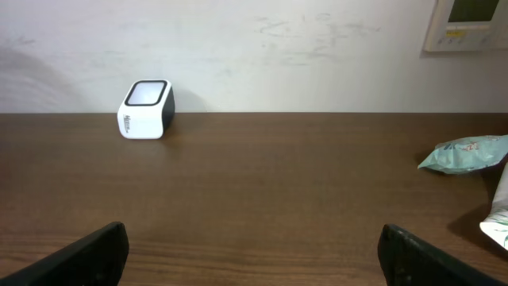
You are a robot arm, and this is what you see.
Report fingertip-to-translucent teal packet @ [464, 155] range.
about 0.427 metres
